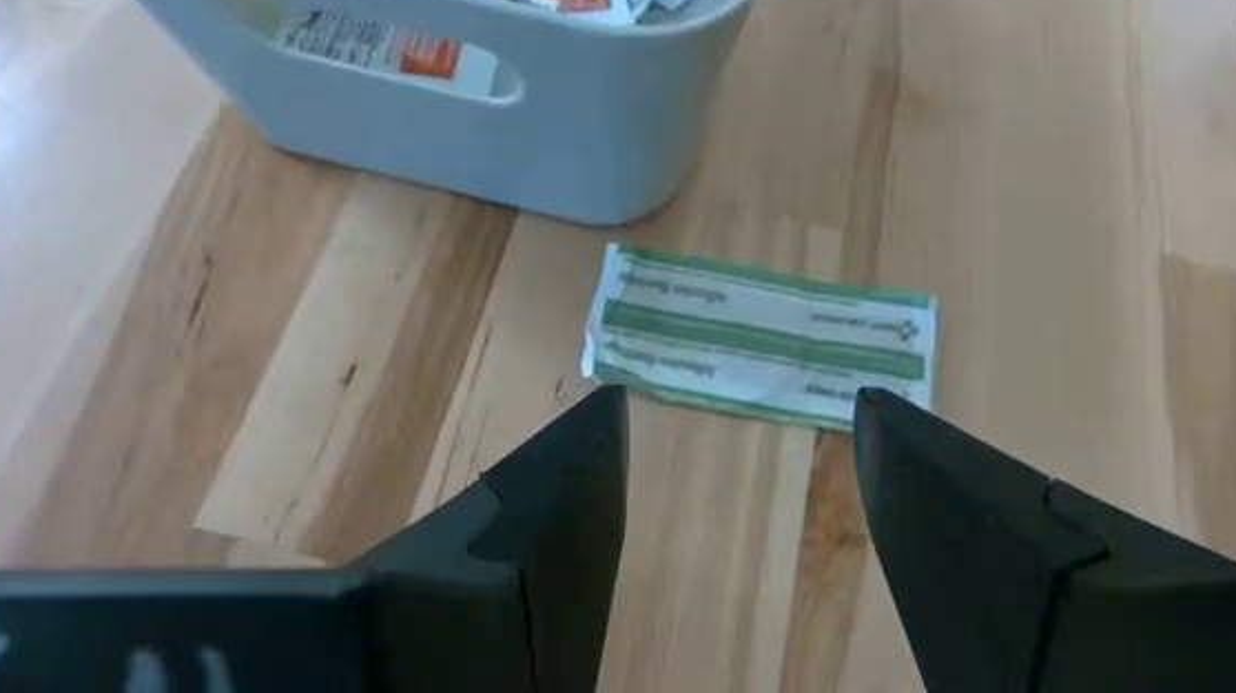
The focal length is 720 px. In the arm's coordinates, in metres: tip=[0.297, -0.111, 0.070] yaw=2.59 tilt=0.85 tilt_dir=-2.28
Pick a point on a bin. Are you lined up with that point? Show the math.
Bin: at (574, 147)
Spot straight below the gripper: (679, 513)
Gap right in the image ≈ -0.031 m
Gap up in the image ≈ 0.067 m
Image right, in the arm's axes = (cos(yaw), sin(yaw)) = (cos(2.59), sin(2.59)) = (-0.852, 0.524)
Image up, in the arm's axes = (-sin(yaw), cos(yaw)) = (-0.524, -0.852)
Move = gap right × image right + gap up × image up = -0.031 × (-0.852, 0.524) + 0.067 × (-0.524, -0.852) = (-0.009, -0.073) m
New position = tip + move = (0.297, -0.111) + (-0.009, -0.073) = (0.288, -0.184) m
Length of the move = √((-0.009)² + (-0.073)²) = 0.074 m
Lined up (within 0.02 m)? 0.074 ≥ 0.02, so no
